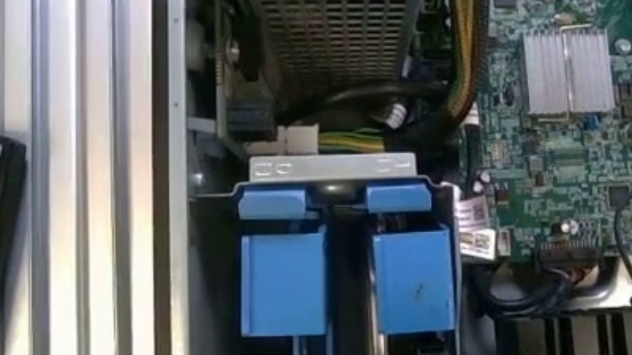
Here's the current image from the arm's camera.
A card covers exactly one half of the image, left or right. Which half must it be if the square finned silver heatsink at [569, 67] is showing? Left.
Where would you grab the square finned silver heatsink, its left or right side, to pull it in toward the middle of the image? Left.
